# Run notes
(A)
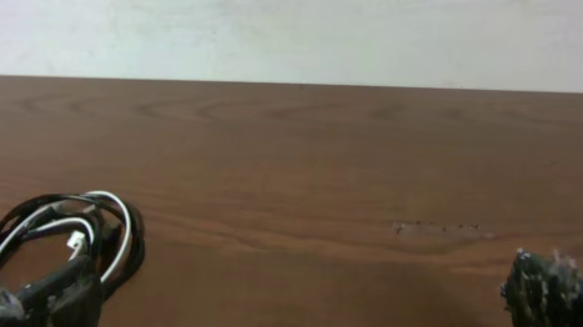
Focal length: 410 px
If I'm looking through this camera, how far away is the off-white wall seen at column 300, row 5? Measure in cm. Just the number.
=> 55.6
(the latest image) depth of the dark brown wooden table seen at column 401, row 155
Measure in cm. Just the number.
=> 43.9
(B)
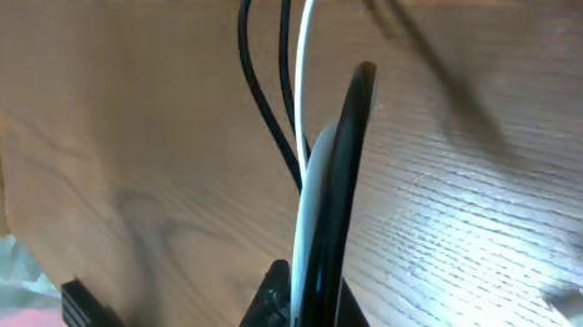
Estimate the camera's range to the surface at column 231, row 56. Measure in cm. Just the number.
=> 28.7
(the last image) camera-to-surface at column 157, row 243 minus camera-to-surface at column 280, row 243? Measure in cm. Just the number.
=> 12.3
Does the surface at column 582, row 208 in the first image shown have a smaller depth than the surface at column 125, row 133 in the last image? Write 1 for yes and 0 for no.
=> 1
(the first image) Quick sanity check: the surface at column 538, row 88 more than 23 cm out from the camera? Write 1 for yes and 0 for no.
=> 1
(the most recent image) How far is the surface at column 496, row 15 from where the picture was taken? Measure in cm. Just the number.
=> 16.9
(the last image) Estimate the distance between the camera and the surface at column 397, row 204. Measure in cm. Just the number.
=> 21.6
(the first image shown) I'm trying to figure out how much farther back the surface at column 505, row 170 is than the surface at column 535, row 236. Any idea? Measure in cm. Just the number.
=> 7.7
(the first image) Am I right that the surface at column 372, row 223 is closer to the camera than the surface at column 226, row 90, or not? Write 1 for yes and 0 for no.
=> 1
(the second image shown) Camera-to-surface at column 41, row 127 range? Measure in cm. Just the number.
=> 59.2
